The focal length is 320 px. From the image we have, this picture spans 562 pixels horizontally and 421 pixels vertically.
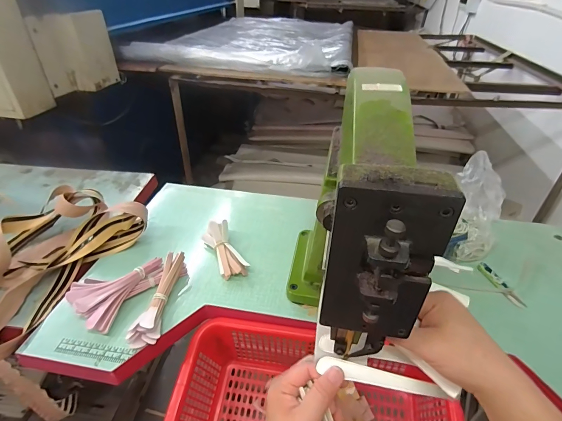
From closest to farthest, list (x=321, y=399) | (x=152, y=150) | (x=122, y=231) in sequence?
(x=321, y=399), (x=122, y=231), (x=152, y=150)

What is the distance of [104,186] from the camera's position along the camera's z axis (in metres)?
0.853

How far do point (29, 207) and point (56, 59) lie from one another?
1.983 feet

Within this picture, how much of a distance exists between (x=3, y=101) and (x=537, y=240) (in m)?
1.553

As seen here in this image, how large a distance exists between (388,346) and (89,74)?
1335 millimetres

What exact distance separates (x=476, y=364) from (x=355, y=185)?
0.190 meters

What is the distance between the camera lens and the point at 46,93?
43.52 inches

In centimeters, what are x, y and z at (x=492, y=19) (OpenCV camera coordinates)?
(134.5, -121.8, 205.4)

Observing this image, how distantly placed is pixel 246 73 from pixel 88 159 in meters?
0.829

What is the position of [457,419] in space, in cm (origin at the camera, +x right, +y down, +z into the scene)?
(24.5, 29.1, 44.8)

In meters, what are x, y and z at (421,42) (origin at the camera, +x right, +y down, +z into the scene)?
(0.782, -0.936, 1.798)

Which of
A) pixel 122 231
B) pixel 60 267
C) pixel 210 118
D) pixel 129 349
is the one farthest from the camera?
pixel 210 118

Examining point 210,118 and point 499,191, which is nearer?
point 499,191

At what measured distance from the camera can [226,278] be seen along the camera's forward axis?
0.603 metres

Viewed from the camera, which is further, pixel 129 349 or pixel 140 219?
pixel 140 219

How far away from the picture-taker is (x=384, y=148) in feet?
0.942

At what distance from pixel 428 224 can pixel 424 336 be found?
0.134 meters

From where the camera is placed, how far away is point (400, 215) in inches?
8.12

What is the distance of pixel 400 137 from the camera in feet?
0.967

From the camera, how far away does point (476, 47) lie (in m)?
2.182

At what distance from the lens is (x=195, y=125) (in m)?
1.901

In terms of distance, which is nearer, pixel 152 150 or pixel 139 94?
pixel 139 94

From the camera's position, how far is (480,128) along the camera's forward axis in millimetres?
2030
